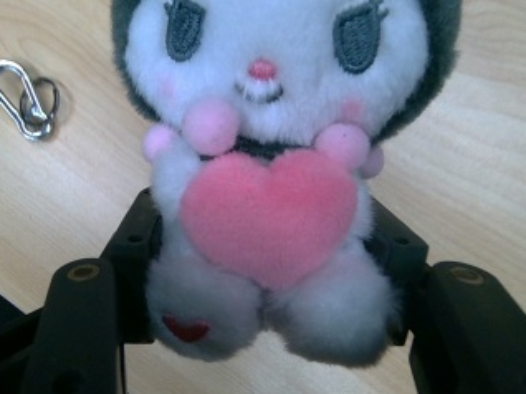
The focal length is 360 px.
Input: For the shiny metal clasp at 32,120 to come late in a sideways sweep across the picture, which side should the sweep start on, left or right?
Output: right
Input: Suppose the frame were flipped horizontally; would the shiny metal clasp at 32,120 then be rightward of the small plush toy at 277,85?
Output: yes
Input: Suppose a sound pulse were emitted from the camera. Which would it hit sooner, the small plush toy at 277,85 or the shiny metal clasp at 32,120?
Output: the small plush toy
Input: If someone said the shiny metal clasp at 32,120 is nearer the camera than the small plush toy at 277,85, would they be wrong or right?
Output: wrong
